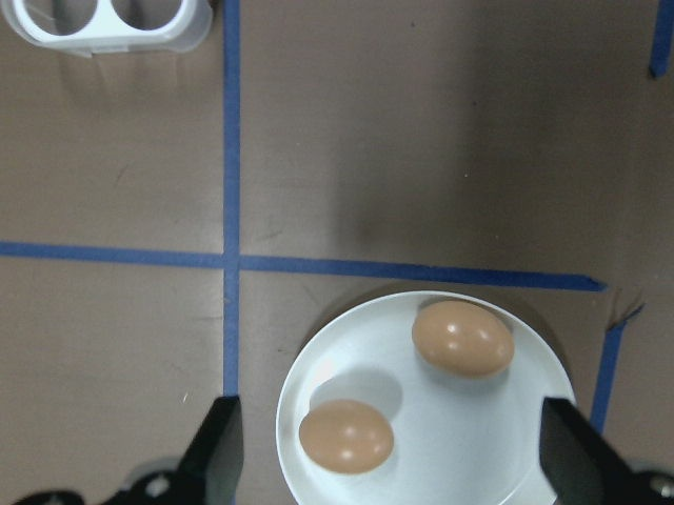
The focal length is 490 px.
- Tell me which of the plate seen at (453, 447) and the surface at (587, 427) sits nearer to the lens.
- The surface at (587, 427) is nearer.
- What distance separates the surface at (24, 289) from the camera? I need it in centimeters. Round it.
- I'd say 31 cm.
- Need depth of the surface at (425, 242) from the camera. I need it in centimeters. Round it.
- Around 29 cm.
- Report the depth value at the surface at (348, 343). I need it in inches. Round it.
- Around 12 in.
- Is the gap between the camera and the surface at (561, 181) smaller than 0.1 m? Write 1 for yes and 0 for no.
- 0
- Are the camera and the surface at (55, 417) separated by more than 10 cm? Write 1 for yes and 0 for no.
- 1
